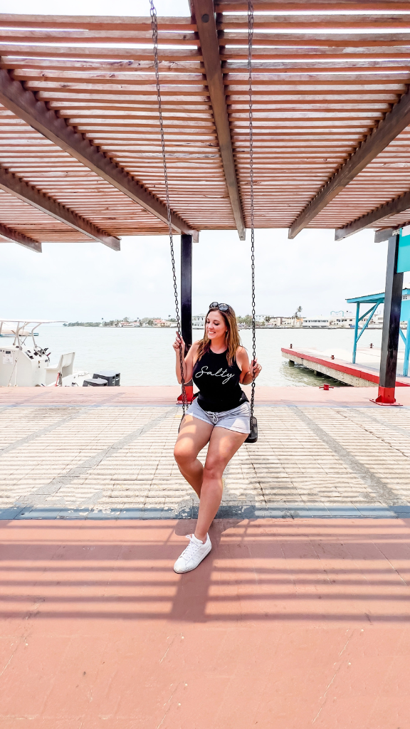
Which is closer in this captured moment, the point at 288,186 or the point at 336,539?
the point at 336,539

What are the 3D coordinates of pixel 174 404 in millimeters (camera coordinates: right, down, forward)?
(-566, 735, 6129)

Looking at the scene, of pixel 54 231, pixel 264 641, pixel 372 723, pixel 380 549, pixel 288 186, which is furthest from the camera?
pixel 54 231

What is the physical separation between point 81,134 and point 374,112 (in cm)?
251

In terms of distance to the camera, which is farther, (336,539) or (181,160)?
(181,160)

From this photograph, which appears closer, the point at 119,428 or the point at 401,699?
the point at 401,699

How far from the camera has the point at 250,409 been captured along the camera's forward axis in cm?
286

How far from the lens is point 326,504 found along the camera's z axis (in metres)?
2.79

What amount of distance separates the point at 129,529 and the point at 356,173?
12.5 feet

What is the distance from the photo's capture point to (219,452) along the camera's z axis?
2145 millimetres

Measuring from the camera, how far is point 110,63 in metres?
2.21

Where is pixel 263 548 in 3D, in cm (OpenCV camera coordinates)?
(39, 123, 225)

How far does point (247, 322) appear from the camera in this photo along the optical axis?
30328 millimetres

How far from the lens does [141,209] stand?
4992 millimetres

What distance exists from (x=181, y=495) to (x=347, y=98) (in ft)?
11.2

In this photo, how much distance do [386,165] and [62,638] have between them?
183 inches

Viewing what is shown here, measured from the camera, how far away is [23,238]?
6.56 meters

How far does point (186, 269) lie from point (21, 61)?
4027mm

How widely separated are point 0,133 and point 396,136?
136 inches

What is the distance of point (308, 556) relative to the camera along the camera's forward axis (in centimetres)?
218

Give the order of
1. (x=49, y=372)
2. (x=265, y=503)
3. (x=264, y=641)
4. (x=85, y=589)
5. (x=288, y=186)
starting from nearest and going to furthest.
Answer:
(x=264, y=641), (x=85, y=589), (x=265, y=503), (x=288, y=186), (x=49, y=372)

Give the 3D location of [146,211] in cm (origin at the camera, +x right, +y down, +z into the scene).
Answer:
(-89, -232, 509)

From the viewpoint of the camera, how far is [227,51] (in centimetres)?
211
